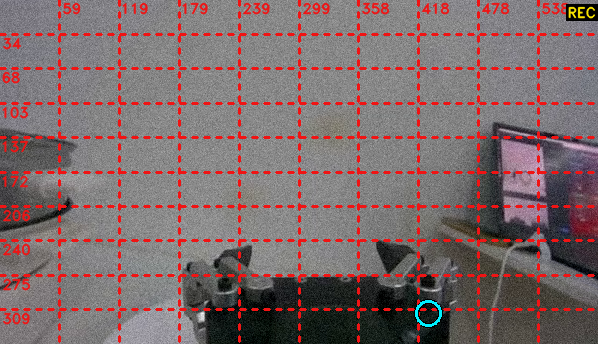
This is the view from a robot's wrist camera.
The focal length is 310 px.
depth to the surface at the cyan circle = 13 cm
